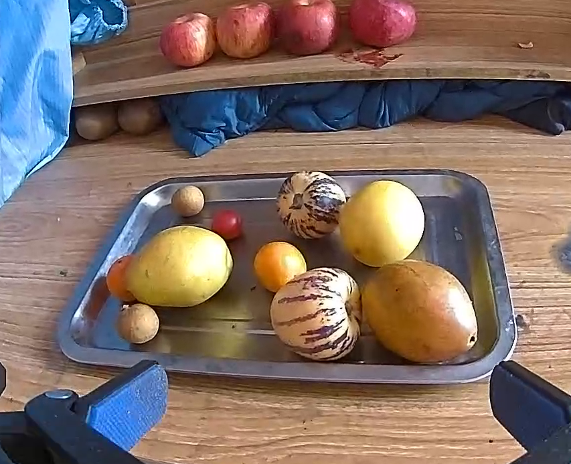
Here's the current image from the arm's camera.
[request] Going by depth from the camera, is the round yellow citrus seen at (381, 222) the nearer one relative to the brownish-orange oval mango seen at (418, 311)?
[reply] no
[request] Of the large yellow-green mango seen at (179, 266) and the spot at (231, 134), which one is farther from the camera?
[reply] Between the spot at (231, 134) and the large yellow-green mango seen at (179, 266), the one lying at greater depth is the spot at (231, 134).
[request] Depth comparison between the raised wooden shelf seen at (524, 51) and the shallow rectangular stainless-steel tray seen at (501, 292): which is farther?
[reply] Ranking the raised wooden shelf seen at (524, 51) and the shallow rectangular stainless-steel tray seen at (501, 292) by depth, the farther comes out as the raised wooden shelf.
[request] What depth does the camera see the spot at (427, 208) at?
[reply] Looking through the camera, the spot at (427, 208) is about 38 cm away.
